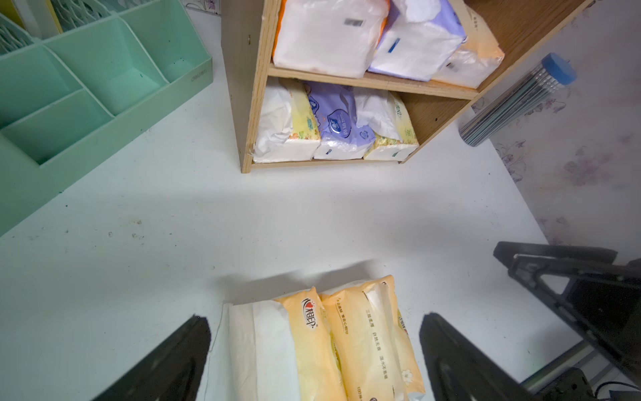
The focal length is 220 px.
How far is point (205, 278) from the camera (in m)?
0.265
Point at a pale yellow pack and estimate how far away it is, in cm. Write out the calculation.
Position in the image: (319, 372)
Opposite edges: (295, 353), (332, 343)
Size in the image = √((332 − 295)² + (353 − 343)²) = 38 px
True size ≈ 3.9 cm
Distance from the camera = focal length × true size ÷ size in the image = 220 × 3.9 ÷ 38 = 22.6 cm
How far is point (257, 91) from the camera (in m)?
0.211
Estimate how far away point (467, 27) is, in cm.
26.3
